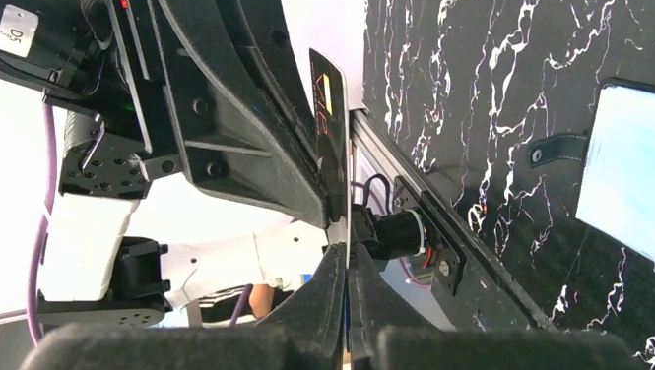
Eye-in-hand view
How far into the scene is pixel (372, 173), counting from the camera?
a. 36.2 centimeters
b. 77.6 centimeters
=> b
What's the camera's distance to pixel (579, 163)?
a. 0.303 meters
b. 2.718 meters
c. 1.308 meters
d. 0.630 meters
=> a
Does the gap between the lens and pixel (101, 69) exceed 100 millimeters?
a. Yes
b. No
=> a
